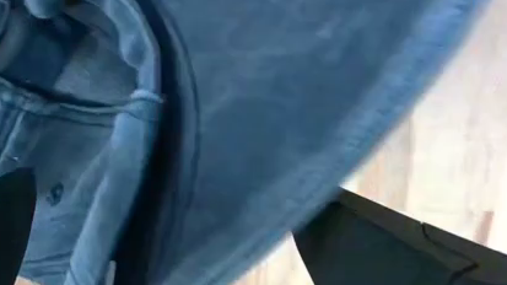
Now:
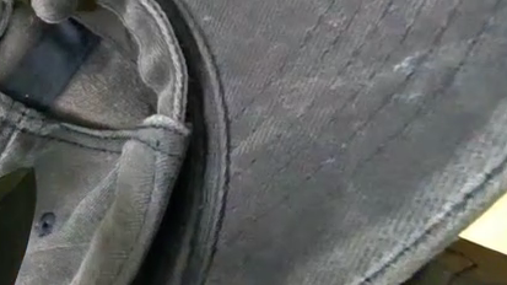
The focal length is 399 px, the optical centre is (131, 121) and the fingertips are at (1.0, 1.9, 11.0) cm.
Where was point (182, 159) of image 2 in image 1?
[159, 123]
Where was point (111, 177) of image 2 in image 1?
[106, 147]
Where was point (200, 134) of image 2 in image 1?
[174, 102]
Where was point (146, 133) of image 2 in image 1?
[132, 106]
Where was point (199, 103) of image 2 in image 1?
[172, 76]
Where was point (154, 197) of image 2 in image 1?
[139, 159]
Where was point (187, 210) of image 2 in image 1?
[168, 166]
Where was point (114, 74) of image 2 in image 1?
[102, 57]
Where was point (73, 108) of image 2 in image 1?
[69, 89]
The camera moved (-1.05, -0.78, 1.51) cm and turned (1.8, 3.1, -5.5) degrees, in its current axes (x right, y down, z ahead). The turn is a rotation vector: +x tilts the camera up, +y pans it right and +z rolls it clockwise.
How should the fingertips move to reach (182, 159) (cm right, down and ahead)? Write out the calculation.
In image 1: (159, 123)
Lens distortion: small
With the camera's turn undone = (159, 123) rotated by (-1.8, -3.1, 5.5) degrees = (136, 137)
Shift in x = 136 - 182 = -46 px
Pixels from centre = 136 - 131 = 5 px
Depth = (focal length * move right - pixels from centre * move ahead) / shift = (399 * (-1.05) - 5 * 1.51) / (-46) = (-418.95 - 7.55) / (-46) = -426.5 / (-46) = 9.3 cm
Right of the camera = (x - centre x) * depth / focal length = (182 - 131) * 9.3 / 399 = 1.2 cm
Down from the camera = (y - centre y) * depth / focal length = (159 - 121) * 9.3 / 399 = 0.9 cm
From the fingertips = (right, down, depth) - fingertips = (1.2, 0.9, 9.3) - (1.0, 1.9, 11.0) = (0.2, -1.0, -1.7) cm
Would closing now pinch that exact spot? maybe
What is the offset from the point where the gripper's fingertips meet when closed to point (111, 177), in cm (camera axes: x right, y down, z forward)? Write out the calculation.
In image 1: (106, 147)
Lens distortion: small
With the camera's turn undone = (106, 147) rotated by (-1.8, -3.1, 5.5) degrees = (81, 156)
Shift in x = 81 - 111 = -30 px
Pixels from centre = 81 - 131 = -50 px
Depth = (focal length * move right - pixels from centre * move ahead) / shift = (399 * (-1.05) - (-50) * 1.51) / (-30) = (-418.95 - (-75.5)) / (-30) = -343.45 / (-30) = 11.4 cm
Right of the camera = (x - centre x) * depth / focal length = (111 - 131) * 11.4 / 399 = -0.6 cm
Down from the camera = (y - centre y) * depth / focal length = (177 - 121) * 11.4 / 399 = 1.6 cm
From the fingertips = (right, down, depth) - fingertips = (-0.6, 1.6, 11.4) - (1.0, 1.9, 11.0) = (-1.6, -0.3, 0.4) cm
Would closing now pinch that exact spot? maybe
